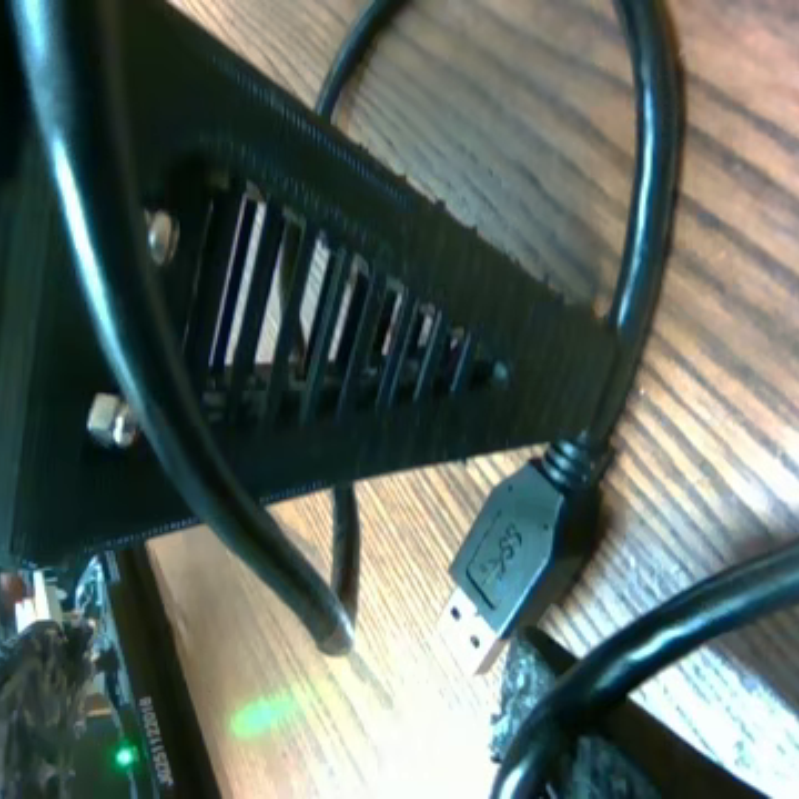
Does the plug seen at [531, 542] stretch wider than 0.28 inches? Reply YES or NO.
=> YES
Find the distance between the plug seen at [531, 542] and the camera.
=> I'd estimate 10.9 centimeters.
